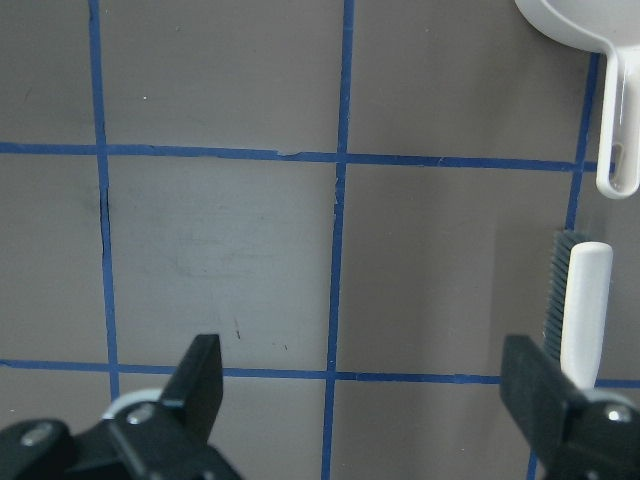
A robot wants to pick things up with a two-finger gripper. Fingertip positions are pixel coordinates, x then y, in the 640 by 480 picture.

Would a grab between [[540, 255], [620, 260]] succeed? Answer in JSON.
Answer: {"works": false, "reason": "off_balance"}

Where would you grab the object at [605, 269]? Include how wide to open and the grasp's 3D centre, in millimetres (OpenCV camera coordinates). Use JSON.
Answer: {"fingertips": [[533, 310], [613, 301]], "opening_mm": 80, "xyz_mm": [246, 66, 456]}

